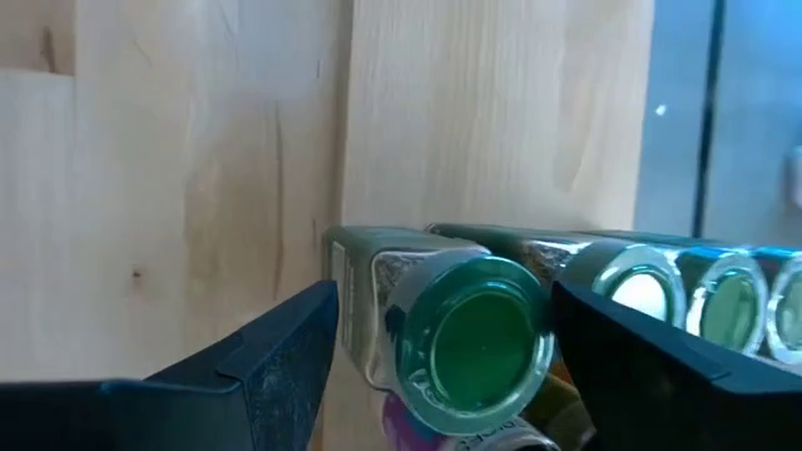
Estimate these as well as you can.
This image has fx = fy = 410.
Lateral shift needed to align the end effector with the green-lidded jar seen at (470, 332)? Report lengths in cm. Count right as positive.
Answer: 0.4
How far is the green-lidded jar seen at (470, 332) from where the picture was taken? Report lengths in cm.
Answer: 9.5
